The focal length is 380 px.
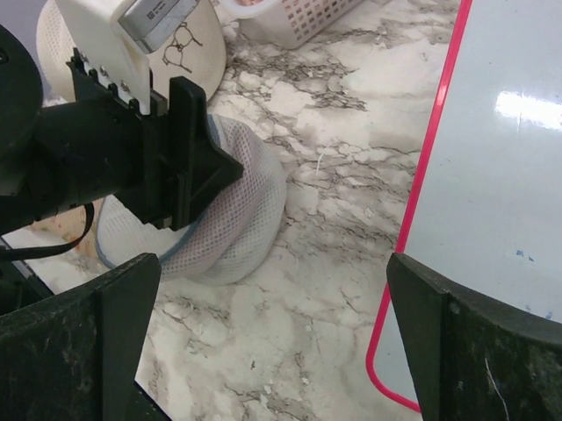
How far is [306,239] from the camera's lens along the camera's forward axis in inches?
15.10

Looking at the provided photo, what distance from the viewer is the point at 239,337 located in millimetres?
377

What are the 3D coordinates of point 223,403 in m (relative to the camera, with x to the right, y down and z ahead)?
(-0.055, 0.185, 0.361)

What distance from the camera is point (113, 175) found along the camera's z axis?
0.213 metres

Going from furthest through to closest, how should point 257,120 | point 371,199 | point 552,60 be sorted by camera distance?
point 257,120 > point 371,199 > point 552,60

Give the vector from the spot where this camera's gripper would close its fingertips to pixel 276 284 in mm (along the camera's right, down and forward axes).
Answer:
(-1, 55, 231)

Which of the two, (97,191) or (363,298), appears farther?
(363,298)

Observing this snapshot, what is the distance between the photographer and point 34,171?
0.183 m

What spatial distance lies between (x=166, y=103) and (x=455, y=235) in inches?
7.40

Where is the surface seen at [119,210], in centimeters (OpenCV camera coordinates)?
(-15.3, 0.0, 36.3)

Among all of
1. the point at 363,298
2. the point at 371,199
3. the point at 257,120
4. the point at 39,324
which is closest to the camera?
the point at 39,324

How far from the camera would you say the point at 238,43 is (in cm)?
51.8

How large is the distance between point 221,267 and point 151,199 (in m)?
0.139

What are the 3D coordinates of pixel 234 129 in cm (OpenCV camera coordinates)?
(-4.0, -7.0, 32.9)

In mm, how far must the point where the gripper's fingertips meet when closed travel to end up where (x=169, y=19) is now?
124

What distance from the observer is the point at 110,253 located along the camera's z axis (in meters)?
0.349

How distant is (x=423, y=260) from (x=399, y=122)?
0.190 metres

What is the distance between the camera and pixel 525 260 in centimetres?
21.7

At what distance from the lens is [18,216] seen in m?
0.182

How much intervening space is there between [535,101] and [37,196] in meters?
0.263

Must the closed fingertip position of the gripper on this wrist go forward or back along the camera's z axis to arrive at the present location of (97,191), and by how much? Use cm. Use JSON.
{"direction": "forward", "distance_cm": 6.2}

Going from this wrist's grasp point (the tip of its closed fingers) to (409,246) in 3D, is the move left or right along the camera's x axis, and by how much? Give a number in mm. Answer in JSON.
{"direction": "right", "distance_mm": 88}

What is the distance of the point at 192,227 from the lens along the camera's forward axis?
0.308m

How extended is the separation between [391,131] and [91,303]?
347 millimetres

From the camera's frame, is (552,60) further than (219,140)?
No

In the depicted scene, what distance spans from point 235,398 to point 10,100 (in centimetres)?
32.1

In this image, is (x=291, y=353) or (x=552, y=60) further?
(x=291, y=353)
